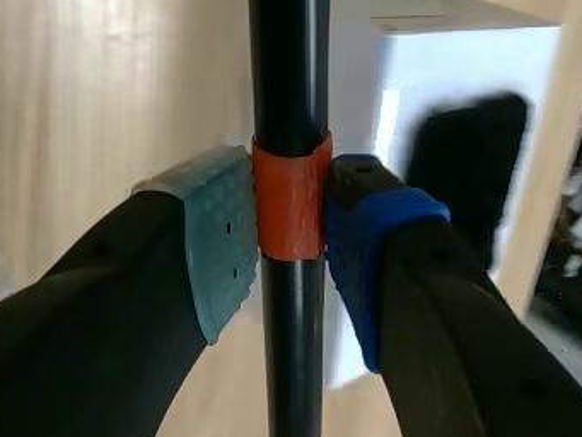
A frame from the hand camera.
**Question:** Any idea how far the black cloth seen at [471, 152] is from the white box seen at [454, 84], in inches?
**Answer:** Estimated: 1.3in.

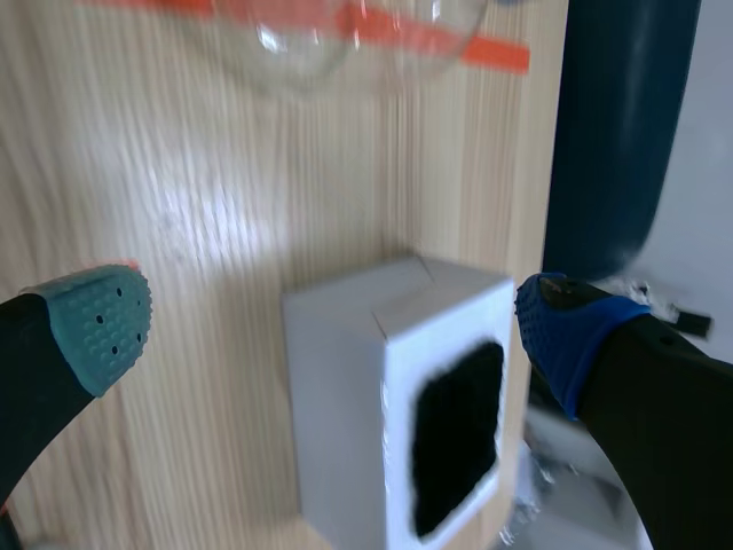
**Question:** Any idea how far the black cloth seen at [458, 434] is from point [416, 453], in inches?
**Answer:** Estimated: 1.2in.

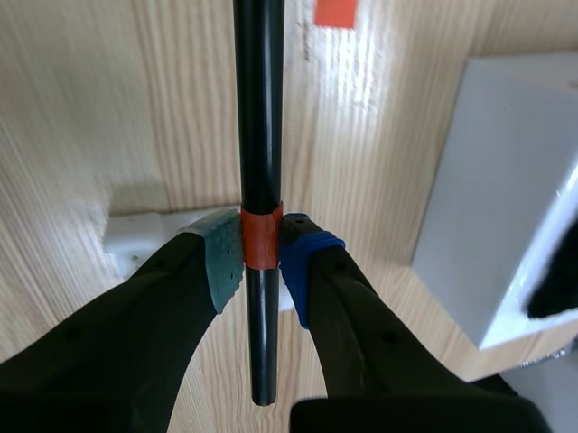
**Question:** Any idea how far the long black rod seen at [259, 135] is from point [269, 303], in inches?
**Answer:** Estimated: 2.3in.

